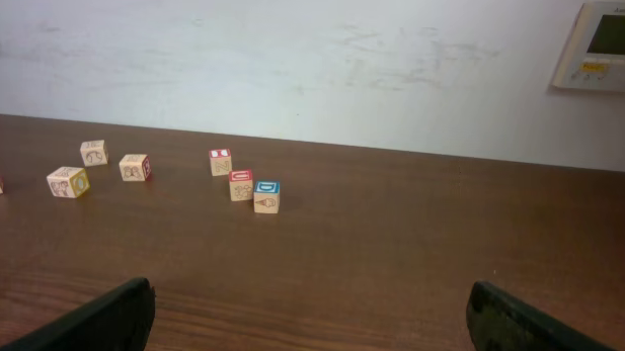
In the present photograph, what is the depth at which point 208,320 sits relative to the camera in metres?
0.282

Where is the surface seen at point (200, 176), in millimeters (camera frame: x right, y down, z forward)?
(-172, 2, 499)

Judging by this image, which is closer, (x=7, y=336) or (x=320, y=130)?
(x=7, y=336)

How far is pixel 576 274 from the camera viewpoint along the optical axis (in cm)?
36.1

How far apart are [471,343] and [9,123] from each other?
845 millimetres

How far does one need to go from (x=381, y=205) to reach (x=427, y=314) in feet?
0.587

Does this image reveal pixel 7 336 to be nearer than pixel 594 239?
Yes

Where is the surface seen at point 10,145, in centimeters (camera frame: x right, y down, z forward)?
(-51.8, -5.2, 55.2)

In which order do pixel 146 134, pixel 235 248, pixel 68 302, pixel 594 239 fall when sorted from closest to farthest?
pixel 68 302
pixel 235 248
pixel 594 239
pixel 146 134

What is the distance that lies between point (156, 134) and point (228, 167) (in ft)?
0.743

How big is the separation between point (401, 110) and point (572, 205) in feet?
0.984

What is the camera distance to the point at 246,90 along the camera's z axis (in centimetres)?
60.0

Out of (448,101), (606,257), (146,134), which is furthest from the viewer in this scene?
(146,134)

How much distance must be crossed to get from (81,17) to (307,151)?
457 millimetres

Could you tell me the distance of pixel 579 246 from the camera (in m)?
0.407

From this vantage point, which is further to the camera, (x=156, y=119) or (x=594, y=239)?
(x=156, y=119)

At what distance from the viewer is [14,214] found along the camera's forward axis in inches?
15.35

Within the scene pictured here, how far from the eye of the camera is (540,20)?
19.87 inches

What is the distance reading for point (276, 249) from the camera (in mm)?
367

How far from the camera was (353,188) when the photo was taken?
1.631 ft

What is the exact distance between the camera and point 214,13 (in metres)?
0.541

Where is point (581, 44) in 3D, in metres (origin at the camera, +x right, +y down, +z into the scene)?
(0.417, -0.204, 0.508)

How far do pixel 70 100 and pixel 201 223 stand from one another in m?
0.471
